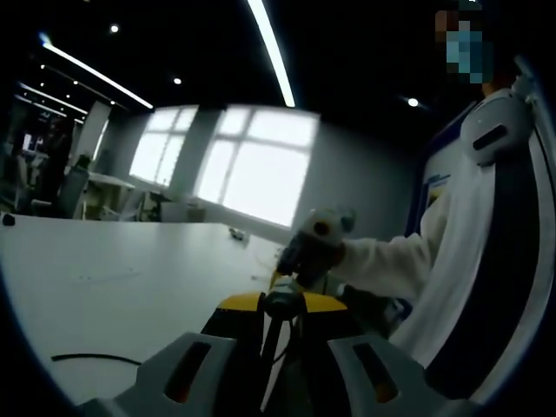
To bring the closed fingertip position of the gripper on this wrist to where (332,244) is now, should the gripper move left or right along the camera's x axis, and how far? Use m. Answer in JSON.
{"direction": "right", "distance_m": 0.078}

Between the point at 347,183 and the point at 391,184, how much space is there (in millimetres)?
653

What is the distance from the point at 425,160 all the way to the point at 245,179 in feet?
8.573

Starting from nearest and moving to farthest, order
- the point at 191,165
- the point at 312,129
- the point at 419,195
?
the point at 419,195 < the point at 312,129 < the point at 191,165

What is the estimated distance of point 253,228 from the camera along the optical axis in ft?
8.419

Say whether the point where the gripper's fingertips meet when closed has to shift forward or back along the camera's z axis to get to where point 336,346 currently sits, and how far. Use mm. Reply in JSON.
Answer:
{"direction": "back", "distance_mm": 65}

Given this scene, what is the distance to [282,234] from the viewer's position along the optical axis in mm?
2479

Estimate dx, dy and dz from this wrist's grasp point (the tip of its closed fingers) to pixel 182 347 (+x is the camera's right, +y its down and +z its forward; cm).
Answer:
(-3.8, -1.1, -7.2)

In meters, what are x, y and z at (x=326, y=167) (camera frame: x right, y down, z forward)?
(0.611, -0.578, 2.376)

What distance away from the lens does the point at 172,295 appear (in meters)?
0.483

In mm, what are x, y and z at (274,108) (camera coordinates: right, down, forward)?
(-106, -1609, 2584)

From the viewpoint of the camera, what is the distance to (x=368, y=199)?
2243 mm

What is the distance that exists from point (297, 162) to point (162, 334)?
2.455 metres

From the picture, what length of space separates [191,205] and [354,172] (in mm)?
2385

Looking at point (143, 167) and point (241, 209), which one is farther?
point (143, 167)

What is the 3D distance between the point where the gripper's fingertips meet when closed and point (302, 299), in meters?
0.019

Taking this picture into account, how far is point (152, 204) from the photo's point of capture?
2642mm

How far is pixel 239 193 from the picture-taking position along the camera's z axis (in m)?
2.648

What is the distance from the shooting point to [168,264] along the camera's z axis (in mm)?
679

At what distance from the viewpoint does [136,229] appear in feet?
2.904

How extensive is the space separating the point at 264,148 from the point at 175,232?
72.77 inches

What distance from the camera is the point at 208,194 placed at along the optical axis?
2749 millimetres

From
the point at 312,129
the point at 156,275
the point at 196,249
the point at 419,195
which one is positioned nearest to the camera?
the point at 156,275

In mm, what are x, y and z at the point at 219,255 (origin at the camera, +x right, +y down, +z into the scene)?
(-374, 278, 1052)

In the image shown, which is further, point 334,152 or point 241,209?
point 241,209

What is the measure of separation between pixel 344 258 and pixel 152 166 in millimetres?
3877

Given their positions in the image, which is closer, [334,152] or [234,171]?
[334,152]
